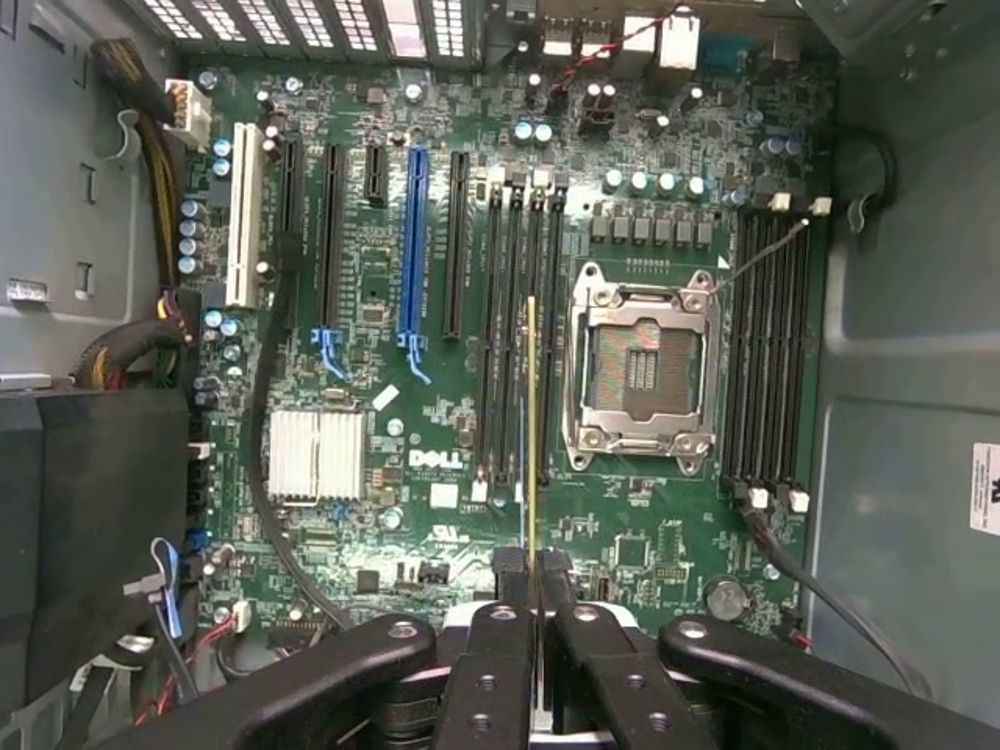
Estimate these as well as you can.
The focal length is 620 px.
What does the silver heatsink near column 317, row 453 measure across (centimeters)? Close to 4.5 centimeters.
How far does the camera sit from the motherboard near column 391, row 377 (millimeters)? 306 millimeters.
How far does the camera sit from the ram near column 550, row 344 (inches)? I'd say 12.0 inches.
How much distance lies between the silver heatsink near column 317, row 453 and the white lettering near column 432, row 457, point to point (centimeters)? Estimated: 5.5 centimeters.
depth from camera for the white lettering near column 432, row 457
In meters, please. About 0.307 meters.
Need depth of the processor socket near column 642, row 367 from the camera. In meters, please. About 0.306 meters from the camera.
